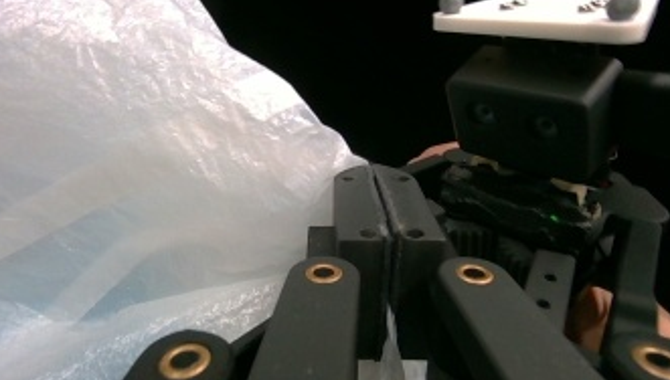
Q1. Camera-to-spot at pixel (x=31, y=162) range?
A1. As far as I can tell, the spot at pixel (x=31, y=162) is 11.7 cm from the camera.

Q2. What distance is the spot at pixel (x=488, y=126) from the camera at?
A2. As far as I can tell, the spot at pixel (x=488, y=126) is 12.3 cm from the camera.

Q3. The spot at pixel (x=57, y=217) is less than 5.4 cm from camera, true?
A3. No

Q4. Is the spot at pixel (x=280, y=207) more distant from the camera than 9 cm?
A4. Yes

